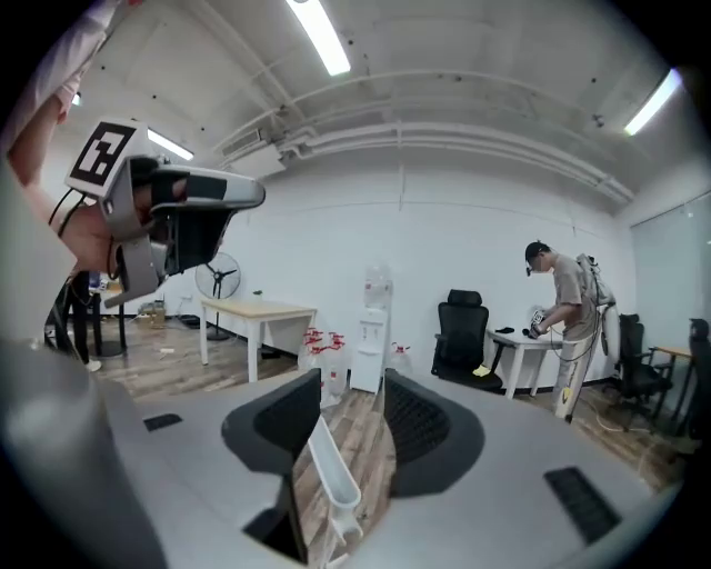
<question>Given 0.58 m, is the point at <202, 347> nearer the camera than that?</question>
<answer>No</answer>
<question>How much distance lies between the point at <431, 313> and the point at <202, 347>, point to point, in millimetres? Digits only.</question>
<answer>2545</answer>
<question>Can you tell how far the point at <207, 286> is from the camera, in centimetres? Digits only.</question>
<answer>220.1</answer>
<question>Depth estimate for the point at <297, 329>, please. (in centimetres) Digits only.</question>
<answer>214.9</answer>
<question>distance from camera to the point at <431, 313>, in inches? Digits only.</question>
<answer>66.3</answer>
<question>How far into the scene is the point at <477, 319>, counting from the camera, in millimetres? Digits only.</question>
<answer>1424</answer>
